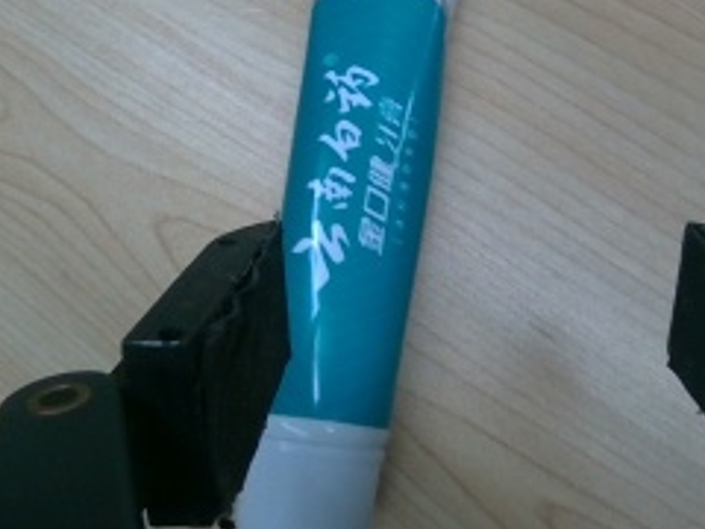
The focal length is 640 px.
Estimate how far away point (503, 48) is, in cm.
17.5
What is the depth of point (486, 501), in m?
0.146
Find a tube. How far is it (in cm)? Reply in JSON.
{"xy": [371, 210], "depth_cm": 14.0}
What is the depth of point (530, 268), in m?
0.159
